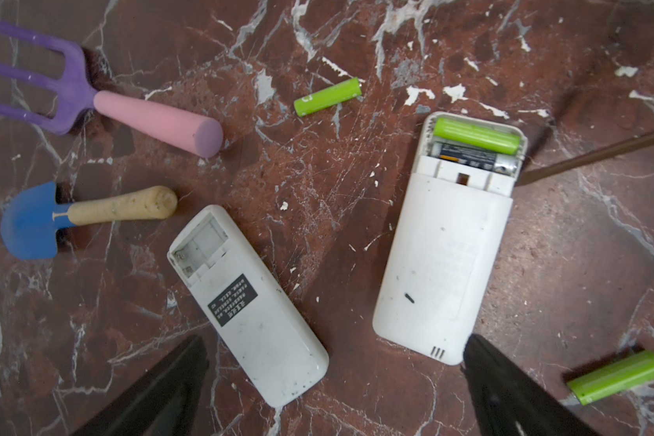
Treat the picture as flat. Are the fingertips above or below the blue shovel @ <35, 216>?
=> below
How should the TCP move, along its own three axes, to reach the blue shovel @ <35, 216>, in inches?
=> left by 10.2 inches, down by 1.1 inches and forward by 5.6 inches
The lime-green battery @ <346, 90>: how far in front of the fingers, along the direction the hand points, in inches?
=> about 4.4 inches
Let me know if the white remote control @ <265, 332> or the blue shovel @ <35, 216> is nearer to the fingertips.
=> the white remote control
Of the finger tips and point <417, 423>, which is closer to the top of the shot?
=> the finger tips
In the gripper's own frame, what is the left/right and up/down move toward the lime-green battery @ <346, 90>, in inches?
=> right by 0.3 inches and up by 2.8 inches
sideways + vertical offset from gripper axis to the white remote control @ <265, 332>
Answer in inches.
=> left by 1.8 inches and down by 2.5 inches
